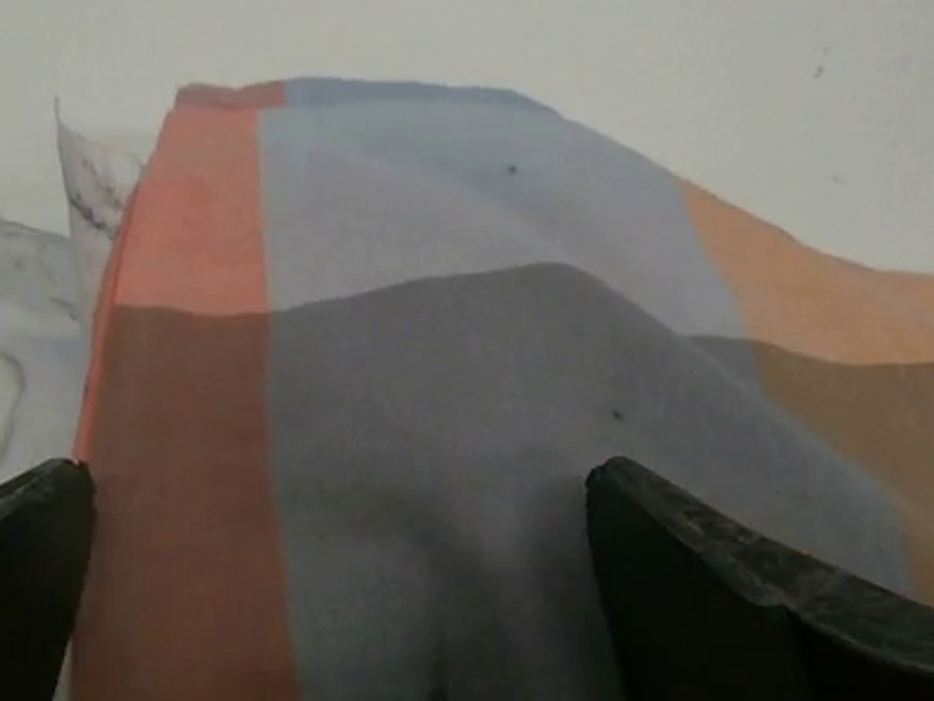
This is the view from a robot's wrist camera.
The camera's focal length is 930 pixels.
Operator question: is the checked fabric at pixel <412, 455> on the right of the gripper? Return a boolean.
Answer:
true
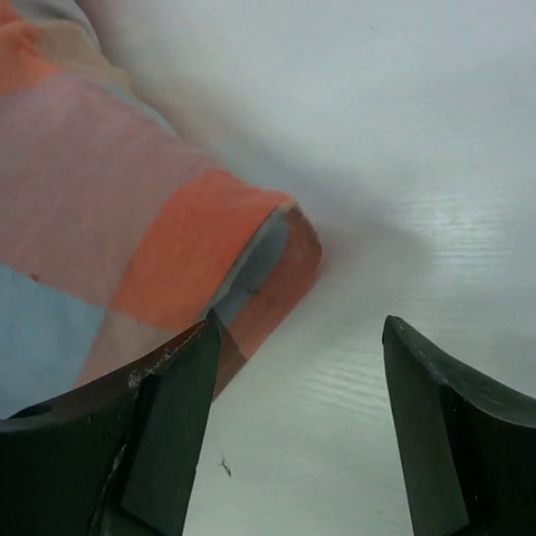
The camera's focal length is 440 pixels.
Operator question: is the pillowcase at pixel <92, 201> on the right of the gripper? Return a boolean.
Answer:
false
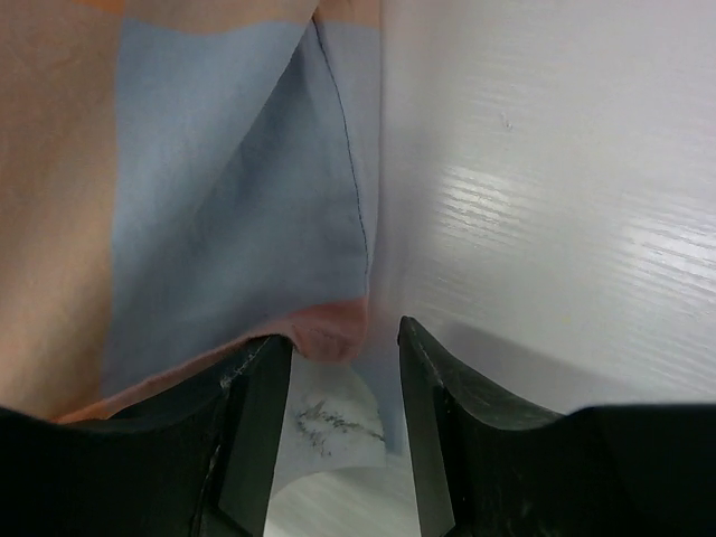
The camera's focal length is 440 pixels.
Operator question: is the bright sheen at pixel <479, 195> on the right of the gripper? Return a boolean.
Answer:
true
